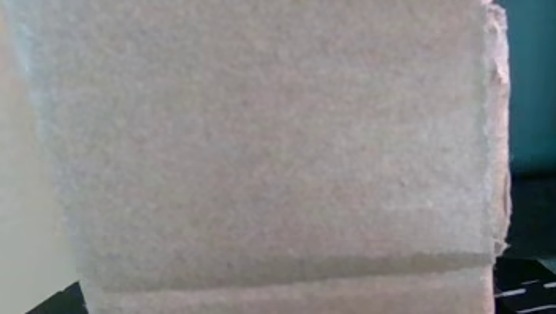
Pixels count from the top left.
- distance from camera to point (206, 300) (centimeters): 9.5
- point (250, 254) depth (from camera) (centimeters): 9.2
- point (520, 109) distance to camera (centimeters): 38.9
